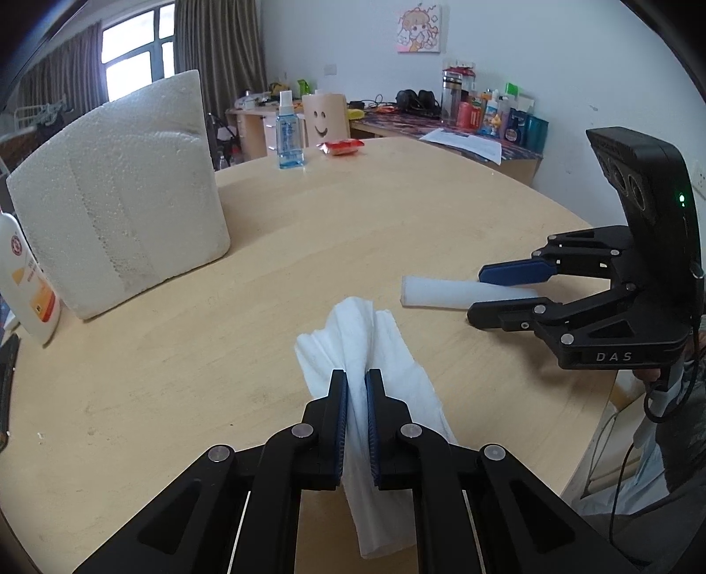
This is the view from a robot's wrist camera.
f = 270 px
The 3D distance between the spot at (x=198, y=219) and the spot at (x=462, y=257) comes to 219 mm.
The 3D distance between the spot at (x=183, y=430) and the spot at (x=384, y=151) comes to 521 mm.
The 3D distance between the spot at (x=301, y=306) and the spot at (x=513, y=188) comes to 407 mm.
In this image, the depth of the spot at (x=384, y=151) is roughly 456 mm.
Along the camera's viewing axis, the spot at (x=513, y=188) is 368 mm out.
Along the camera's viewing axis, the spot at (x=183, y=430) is 114 mm out.
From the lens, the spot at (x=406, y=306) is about 178 mm away.
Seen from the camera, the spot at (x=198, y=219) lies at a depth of 178 mm.
